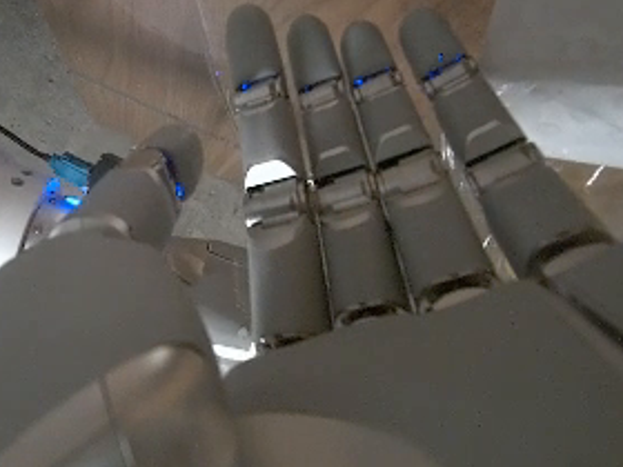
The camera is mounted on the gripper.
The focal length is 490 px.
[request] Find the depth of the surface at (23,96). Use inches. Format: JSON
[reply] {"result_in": 26.8}
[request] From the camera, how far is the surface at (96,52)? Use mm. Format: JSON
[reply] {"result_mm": 416}
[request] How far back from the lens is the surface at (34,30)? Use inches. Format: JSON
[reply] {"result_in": 26.9}
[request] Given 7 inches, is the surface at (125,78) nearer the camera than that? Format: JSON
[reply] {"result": false}
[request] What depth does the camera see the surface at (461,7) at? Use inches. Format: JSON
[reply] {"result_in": 8.7}
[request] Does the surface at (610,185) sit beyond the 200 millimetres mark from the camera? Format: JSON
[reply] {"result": true}
